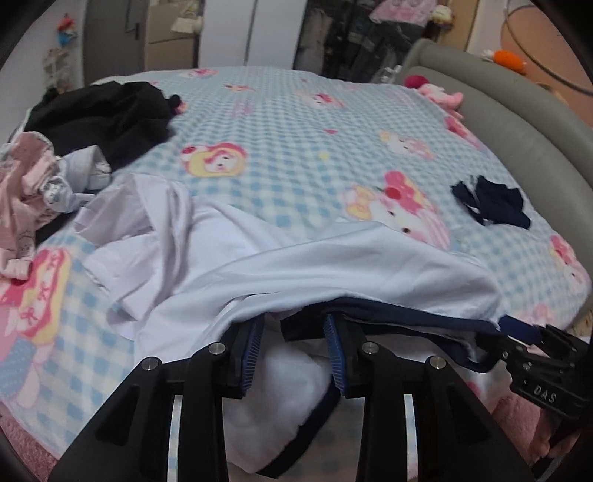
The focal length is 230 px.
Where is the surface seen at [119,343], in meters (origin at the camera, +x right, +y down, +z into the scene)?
(-0.139, 0.079, 0.134)

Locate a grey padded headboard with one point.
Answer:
[519,130]

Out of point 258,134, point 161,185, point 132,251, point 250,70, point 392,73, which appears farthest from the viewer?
point 392,73

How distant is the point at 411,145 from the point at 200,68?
1751mm

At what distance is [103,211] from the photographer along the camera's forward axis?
6.17 inches

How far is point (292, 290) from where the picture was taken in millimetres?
109

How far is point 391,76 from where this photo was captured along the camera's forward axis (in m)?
1.043

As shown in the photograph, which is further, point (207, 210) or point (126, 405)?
point (207, 210)

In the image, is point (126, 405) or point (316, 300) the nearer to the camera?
point (126, 405)

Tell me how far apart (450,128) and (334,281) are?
2.739 ft

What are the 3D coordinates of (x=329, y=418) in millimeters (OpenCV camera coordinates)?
(30, 132, 137)

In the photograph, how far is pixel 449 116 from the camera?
0.580 metres

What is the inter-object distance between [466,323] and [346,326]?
92 mm

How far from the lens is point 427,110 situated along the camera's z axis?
63.9 centimetres

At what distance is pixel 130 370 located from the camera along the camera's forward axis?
123 mm

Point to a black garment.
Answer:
[111,115]

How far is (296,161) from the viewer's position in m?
0.353

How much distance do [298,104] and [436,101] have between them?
21.61 inches

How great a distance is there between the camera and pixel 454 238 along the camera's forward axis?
0.298 metres
